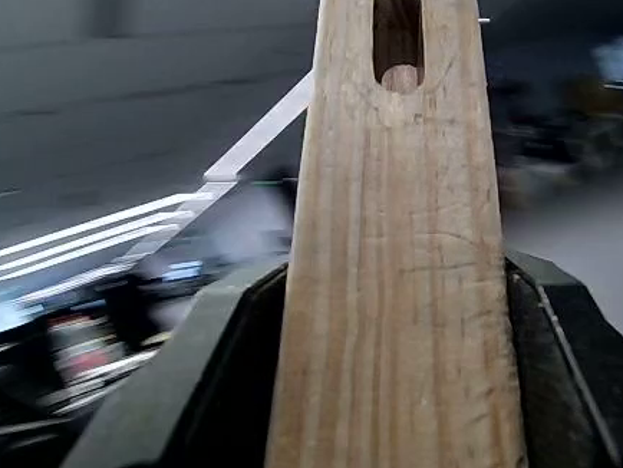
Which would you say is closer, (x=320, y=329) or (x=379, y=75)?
(x=320, y=329)

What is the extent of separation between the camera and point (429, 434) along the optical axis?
6.4 cm

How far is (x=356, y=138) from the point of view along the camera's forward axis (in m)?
0.087

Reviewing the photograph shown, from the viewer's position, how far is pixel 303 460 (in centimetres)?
6.7

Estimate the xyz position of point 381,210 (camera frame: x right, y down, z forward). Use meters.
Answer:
(0.013, -0.004, 0.081)

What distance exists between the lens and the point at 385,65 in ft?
0.338

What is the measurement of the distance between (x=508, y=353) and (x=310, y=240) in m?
0.040

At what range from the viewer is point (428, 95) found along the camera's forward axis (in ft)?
0.287

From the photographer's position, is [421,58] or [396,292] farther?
[421,58]

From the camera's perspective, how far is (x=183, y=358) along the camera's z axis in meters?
0.064

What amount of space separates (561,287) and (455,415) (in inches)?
1.03

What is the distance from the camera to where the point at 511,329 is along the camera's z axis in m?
0.071

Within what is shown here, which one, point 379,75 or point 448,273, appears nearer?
point 448,273

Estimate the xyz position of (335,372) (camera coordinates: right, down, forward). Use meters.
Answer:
(0.004, 0.022, 0.070)

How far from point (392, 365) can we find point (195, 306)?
1.35 inches

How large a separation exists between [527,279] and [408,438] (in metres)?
0.032

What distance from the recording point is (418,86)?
3.52 inches

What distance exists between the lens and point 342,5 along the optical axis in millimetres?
97

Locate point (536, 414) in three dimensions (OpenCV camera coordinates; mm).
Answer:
(34, 27, 62)

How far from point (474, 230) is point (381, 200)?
0.018m

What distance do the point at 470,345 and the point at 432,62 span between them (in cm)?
5.9
